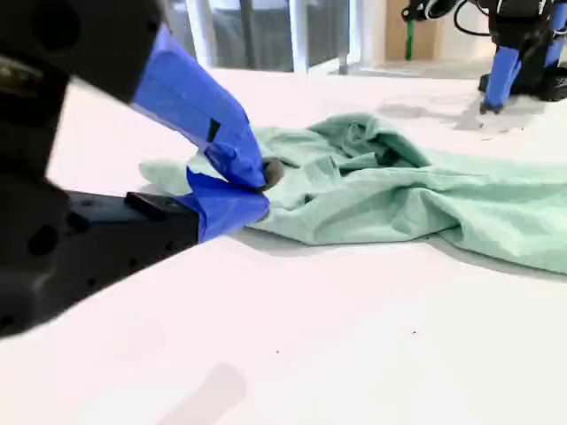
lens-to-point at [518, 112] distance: 29.9 cm
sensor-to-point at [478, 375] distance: 12.0 cm
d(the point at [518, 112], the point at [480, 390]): 25.6 cm
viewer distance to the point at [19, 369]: 13.3 cm
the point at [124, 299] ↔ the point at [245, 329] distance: 5.7 cm
